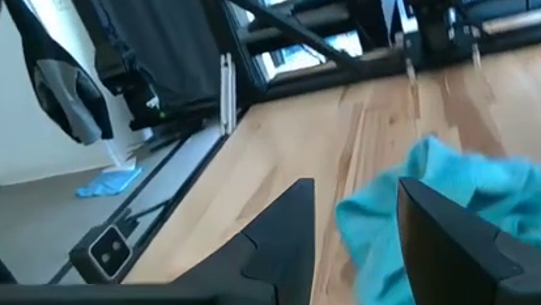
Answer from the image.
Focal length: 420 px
1. Which is farther out, the spot at pixel column 494, row 197 or the spot at pixel column 86, row 54? Use a full sentence.
Comparing the spot at pixel column 86, row 54 and the spot at pixel column 494, row 197, the more distant object is the spot at pixel column 86, row 54.
2. distance camera the spot at pixel column 508, row 198
In inches, please. Use a full sentence.
From where the picture was taken, the spot at pixel column 508, row 198 is about 12.1 in away.
3. Length of the straight line joining the spot at pixel column 275, row 51 and the spot at pixel column 494, row 197 in inches? Reply in plain English.
Straight-line distance, the spot at pixel column 275, row 51 to the spot at pixel column 494, row 197: 31.2 in.
4. How far would I have to move to get from the spot at pixel column 508, row 198 to the spot at pixel column 86, row 54 in a straight line in inches? Use a full sentence.
The spot at pixel column 508, row 198 and the spot at pixel column 86, row 54 are 125.0 in apart.
5. Tell me how far into the scene the spot at pixel column 42, row 241 sits, measured from the camera. In inches, please. Use a full sentence.
The spot at pixel column 42, row 241 is at a depth of 104.0 in.
6. I'm trying to tell which is farther from the camera, the spot at pixel column 275, row 51 or the spot at pixel column 79, row 194. Use a full sentence.
As for the spot at pixel column 275, row 51 and the spot at pixel column 79, row 194, the farther away is the spot at pixel column 79, row 194.
7. If you stretched a string from the spot at pixel column 136, row 253 straight to the spot at pixel column 42, row 241, how long would it be in inches? Use a full sentence.
A string stretched from the spot at pixel column 136, row 253 to the spot at pixel column 42, row 241 would measure 97.0 in.
